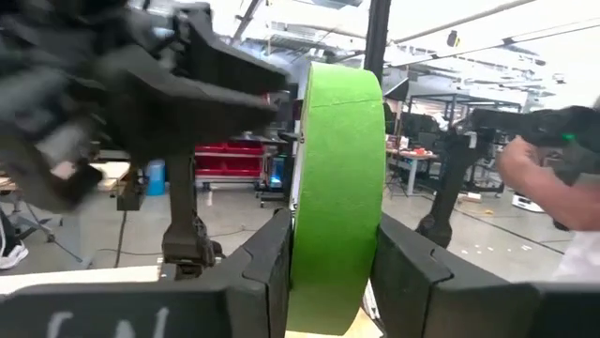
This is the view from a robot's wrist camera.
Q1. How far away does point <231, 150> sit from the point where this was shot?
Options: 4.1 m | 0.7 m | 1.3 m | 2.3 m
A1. 4.1 m

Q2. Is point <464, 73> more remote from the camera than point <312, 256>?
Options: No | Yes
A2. Yes

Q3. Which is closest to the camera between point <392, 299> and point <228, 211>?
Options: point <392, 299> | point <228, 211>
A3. point <392, 299>

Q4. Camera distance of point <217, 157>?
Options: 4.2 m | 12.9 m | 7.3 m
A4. 4.2 m

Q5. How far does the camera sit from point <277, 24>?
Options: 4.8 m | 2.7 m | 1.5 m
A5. 4.8 m

